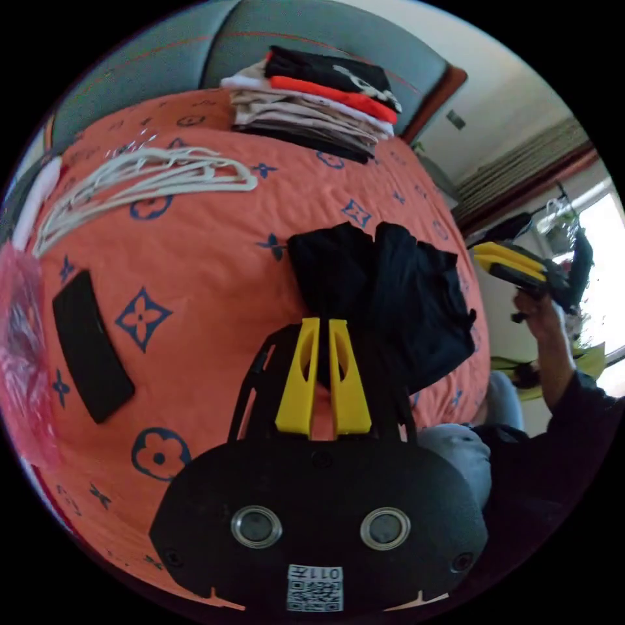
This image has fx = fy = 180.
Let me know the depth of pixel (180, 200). 188 millimetres
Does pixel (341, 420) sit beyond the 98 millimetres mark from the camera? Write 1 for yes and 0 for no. 0
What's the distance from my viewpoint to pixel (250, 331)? 197 millimetres
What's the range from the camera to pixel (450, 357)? 307 millimetres
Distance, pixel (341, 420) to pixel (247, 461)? 37 millimetres
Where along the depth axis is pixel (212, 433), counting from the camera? 154 millimetres
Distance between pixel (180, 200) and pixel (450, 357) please 546 millimetres
